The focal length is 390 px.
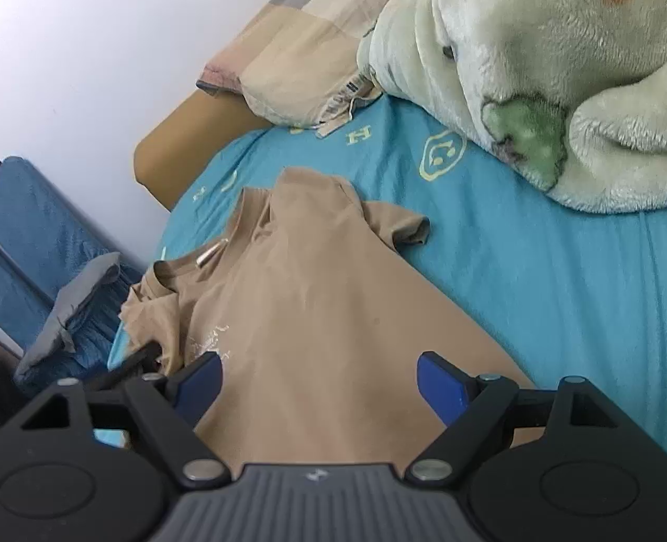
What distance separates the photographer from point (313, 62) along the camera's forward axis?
62.9 cm

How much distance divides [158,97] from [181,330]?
0.783 metres

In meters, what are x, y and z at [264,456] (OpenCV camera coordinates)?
(-0.047, 0.131, 0.250)

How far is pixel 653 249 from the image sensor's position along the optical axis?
0.183m

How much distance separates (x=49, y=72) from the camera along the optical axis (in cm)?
80.1

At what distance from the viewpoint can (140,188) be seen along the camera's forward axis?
1073 mm

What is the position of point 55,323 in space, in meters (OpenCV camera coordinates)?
(-0.789, 0.155, 0.898)

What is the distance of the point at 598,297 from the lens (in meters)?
0.199

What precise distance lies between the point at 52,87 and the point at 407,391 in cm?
122.8

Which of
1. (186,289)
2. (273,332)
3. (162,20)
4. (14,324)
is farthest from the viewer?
(14,324)

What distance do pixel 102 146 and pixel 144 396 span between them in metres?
1.179

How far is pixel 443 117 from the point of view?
338mm

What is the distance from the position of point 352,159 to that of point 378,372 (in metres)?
0.326

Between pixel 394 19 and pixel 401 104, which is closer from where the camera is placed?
pixel 394 19

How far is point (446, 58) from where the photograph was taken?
11.45 inches

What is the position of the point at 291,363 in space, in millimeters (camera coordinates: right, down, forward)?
(-32, 72, 297)

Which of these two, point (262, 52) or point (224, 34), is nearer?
point (262, 52)

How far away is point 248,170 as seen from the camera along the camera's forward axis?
68.3 centimetres

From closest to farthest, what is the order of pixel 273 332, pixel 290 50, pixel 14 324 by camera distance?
pixel 273 332
pixel 290 50
pixel 14 324

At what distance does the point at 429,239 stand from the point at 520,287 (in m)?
0.102

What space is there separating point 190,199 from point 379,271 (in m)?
0.668

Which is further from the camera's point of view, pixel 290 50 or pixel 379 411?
pixel 290 50

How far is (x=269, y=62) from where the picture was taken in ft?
2.165
